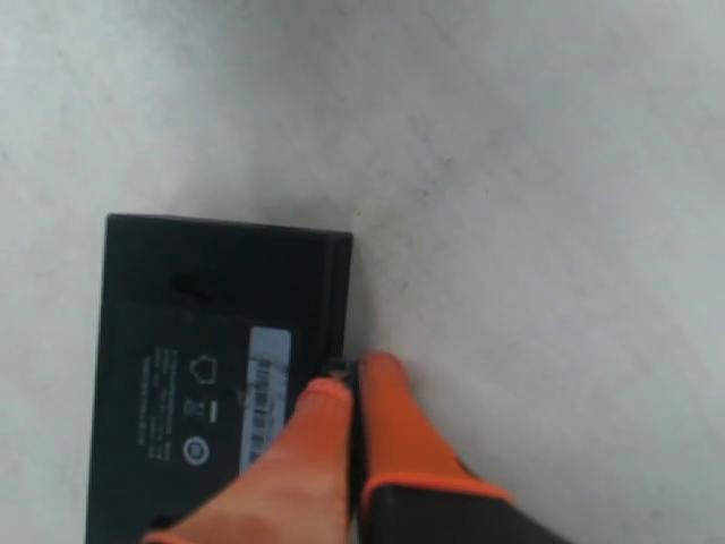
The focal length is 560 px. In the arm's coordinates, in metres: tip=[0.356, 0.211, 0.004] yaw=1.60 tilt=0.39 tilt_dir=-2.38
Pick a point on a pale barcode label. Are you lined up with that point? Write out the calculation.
Pale barcode label: pixel (270, 387)
Spot straight below the gripper: (377, 373)
Error right in the image ≈ -0.014 m
Error up in the image ≈ 0.006 m (measured parallel to the ground, though from here the point appears below the landing spot)
Image right, in the arm's axes = (cos(yaw), sin(yaw)) = (cos(1.60), sin(1.60)) = (-0.029, 1.000)
Image up, in the arm's axes = (-sin(yaw), cos(yaw)) = (-1.000, -0.029)
Move = error right × image right + error up × image up = -0.014 × (-0.029, 1.000) + 0.006 × (-1.000, -0.029) = (-0.006, -0.014) m
Target = tip + move = (0.356, 0.211) + (-0.006, -0.014) = (0.350, 0.197) m
Length of the move = √((-0.006)² + (-0.014)²) = 0.015 m
Lined up (within 0.02 m)? 0.015 < 0.02, so yes
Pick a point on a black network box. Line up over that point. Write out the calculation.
Black network box: pixel (171, 307)
Spot straight below the gripper: (377, 373)
Error right in the image ≈ -0.035 m
Error up in the image ≈ 0.020 m
Image right, in the arm's axes = (cos(yaw), sin(yaw)) = (cos(1.60), sin(1.60)) = (-0.029, 1.000)
Image up, in the arm's axes = (-sin(yaw), cos(yaw)) = (-1.000, -0.029)
Move = error right × image right + error up × image up = -0.035 × (-0.029, 1.000) + 0.020 × (-1.000, -0.029) = (-0.019, -0.036) m
Target = tip + move = (0.356, 0.211) + (-0.019, -0.036) = (0.337, 0.175) m
Length of the move = √((-0.019)² + (-0.036)²) = 0.041 m
Lined up to begin with (within 0.02 m)? 0.041 ≥ 0.02, so no
